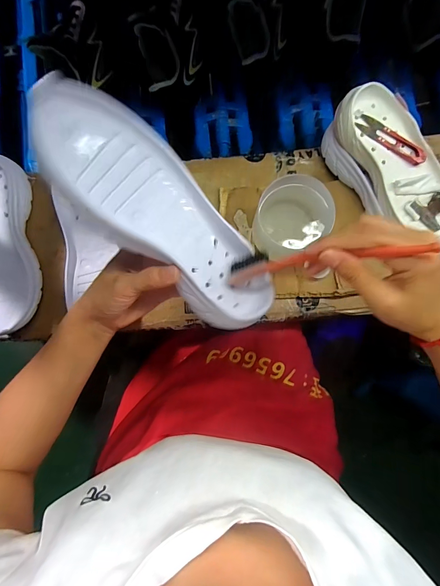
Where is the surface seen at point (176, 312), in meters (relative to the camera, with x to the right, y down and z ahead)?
(-0.062, 0.028, 0.463)

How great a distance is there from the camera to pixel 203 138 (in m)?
0.532

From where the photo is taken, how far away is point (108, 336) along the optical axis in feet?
1.122

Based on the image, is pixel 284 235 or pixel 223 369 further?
pixel 223 369

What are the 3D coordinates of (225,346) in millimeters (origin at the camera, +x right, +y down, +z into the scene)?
(8, 86, 525)

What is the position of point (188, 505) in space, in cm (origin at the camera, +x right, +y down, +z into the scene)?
(-2.4, 16.0, 24.3)

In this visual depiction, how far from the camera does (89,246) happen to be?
459mm

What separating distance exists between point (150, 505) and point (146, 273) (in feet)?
0.589

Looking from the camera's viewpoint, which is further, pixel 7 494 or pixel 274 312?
pixel 274 312

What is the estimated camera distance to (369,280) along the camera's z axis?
0.804 feet

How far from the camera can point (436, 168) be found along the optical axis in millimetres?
425

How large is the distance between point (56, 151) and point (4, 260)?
30.3cm

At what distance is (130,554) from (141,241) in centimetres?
21.9

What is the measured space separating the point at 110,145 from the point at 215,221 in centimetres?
11.1

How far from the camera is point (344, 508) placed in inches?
9.68

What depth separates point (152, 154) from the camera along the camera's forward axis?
274 millimetres

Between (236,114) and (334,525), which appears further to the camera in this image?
(236,114)

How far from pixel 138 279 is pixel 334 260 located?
0.165 meters

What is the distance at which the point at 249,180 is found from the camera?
47.9cm

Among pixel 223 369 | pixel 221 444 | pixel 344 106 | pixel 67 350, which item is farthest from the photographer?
pixel 223 369

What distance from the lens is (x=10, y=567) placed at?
214 millimetres

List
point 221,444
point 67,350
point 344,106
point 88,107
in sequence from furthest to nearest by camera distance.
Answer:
point 344,106
point 67,350
point 221,444
point 88,107

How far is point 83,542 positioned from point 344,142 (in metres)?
0.482
